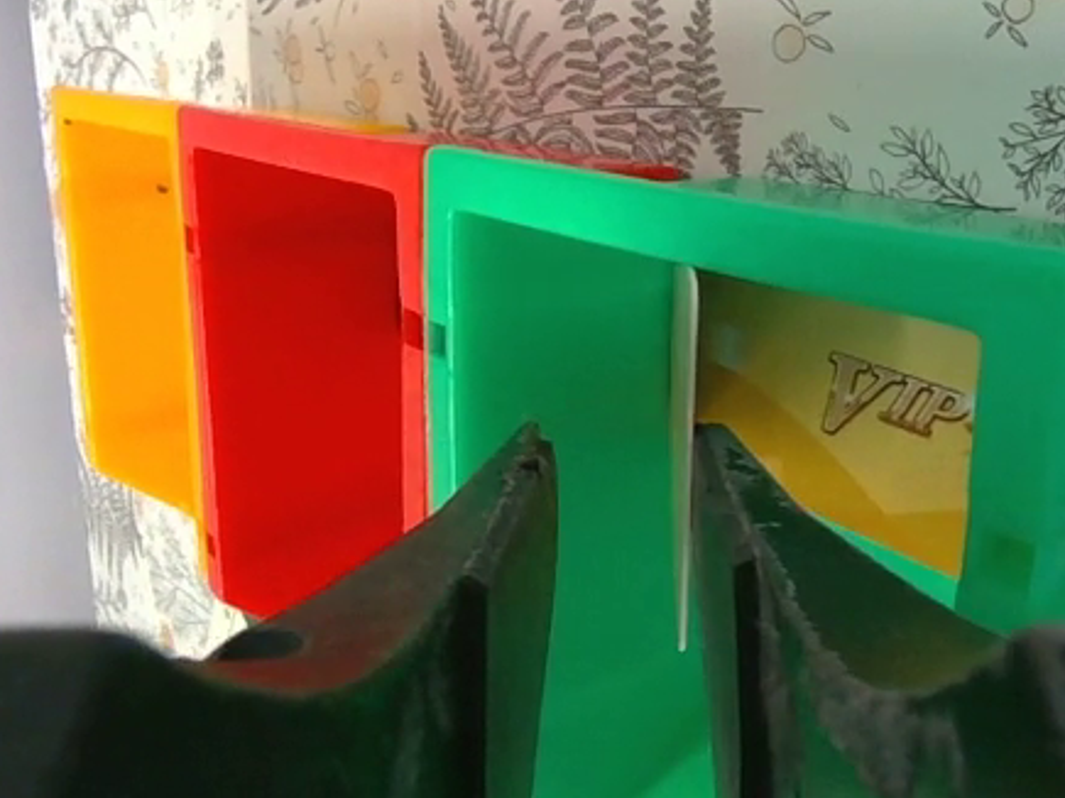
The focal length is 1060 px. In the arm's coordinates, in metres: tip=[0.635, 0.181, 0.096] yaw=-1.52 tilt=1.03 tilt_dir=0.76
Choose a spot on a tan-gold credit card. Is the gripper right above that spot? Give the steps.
Tan-gold credit card: pixel (838, 383)
Spot straight below the gripper: (854, 375)
Gap right in the image: about -0.003 m
Gap up in the image: about -0.002 m
Image right, in the arm's axes = (cos(yaw), sin(yaw)) = (cos(-1.52), sin(-1.52)) = (0.051, -0.999)
Image up, in the arm's axes = (-sin(yaw), cos(yaw)) = (0.999, 0.051)
Move = gap right * image right + gap up * image up = -0.003 * (0.051, -0.999) + (-0.002) * (0.999, 0.051) = (-0.002, 0.003) m
New position = tip + move = (0.635, 0.181) + (-0.002, 0.003) = (0.633, 0.184) m
Length of the move = sqrt((-0.002)^2 + 0.003^2) = 0.004 m
Lined up (within 0.02 m)? 0.004 < 0.02, so yes
